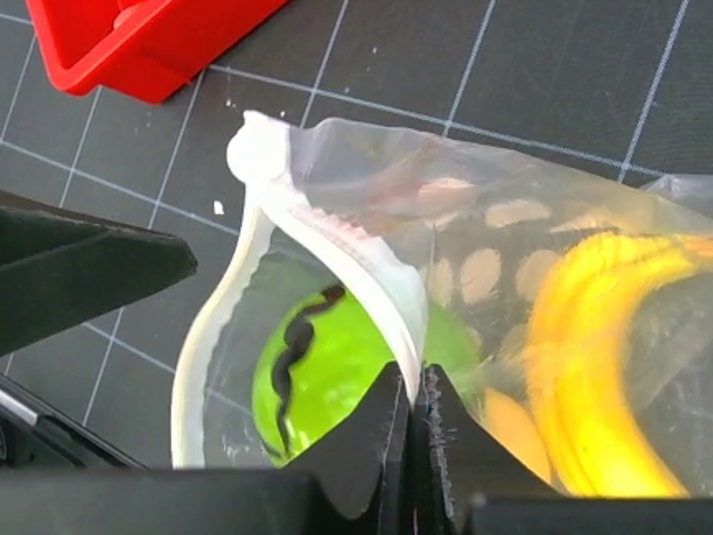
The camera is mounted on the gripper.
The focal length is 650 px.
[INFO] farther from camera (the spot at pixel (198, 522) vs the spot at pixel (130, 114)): The spot at pixel (130, 114)
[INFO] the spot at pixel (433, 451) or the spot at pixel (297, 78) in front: The spot at pixel (433, 451)
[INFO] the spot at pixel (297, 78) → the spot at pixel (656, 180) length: 25 centimeters
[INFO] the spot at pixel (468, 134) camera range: 38 centimeters
